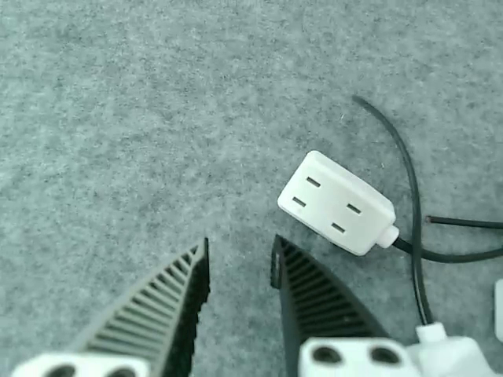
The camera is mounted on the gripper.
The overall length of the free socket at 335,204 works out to 2 inches.
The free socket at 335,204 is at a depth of 6 inches.
